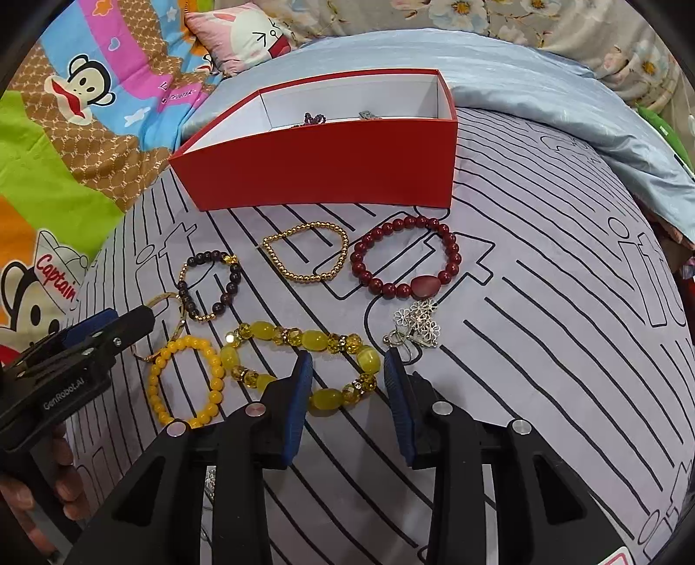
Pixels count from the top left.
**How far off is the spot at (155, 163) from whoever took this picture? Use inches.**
about 13.6 inches

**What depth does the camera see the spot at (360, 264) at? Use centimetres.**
about 15.3 centimetres

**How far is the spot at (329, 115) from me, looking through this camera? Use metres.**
about 0.287 metres

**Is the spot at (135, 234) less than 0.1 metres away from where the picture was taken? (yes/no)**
no

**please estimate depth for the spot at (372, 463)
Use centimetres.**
about 10.2 centimetres

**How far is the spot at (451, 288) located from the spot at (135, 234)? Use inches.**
about 13.1 inches

